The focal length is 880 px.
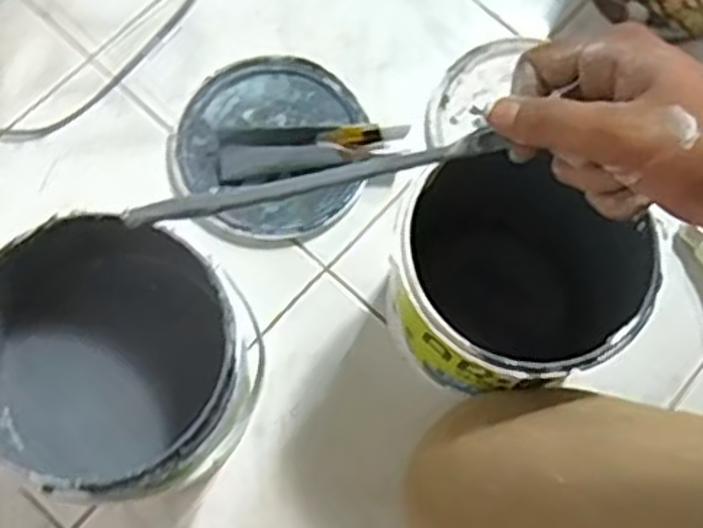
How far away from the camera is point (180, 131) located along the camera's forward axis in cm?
83.4

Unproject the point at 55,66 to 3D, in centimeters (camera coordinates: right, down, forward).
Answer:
(-28.6, -19.2, 86.0)

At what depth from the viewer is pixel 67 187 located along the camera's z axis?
0.810m

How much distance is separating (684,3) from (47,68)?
0.611 meters

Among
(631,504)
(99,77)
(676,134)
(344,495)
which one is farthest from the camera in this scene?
(99,77)

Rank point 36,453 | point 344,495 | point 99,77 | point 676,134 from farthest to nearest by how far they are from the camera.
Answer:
point 99,77 > point 344,495 > point 36,453 > point 676,134

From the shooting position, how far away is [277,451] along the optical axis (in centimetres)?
74.5

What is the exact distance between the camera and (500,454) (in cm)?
59.1

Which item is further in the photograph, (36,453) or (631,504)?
(36,453)

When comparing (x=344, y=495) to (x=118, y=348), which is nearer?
(x=118, y=348)

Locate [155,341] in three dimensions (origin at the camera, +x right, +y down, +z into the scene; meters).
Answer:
(-0.143, 0.057, 0.647)

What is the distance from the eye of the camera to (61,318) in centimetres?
64.2

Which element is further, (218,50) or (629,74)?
(218,50)

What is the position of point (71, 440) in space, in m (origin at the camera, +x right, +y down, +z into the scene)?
(-0.208, 0.131, 0.659)

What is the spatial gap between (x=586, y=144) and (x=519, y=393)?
308 mm

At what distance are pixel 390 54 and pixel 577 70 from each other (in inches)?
18.63

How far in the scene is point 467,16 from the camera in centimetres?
88.6

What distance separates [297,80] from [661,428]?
0.478 meters

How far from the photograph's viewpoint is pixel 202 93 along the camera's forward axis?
845mm

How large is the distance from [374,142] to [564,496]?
0.384 metres

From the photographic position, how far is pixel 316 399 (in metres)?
0.766

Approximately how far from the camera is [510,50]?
85.3cm

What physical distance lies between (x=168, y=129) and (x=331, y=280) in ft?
0.701
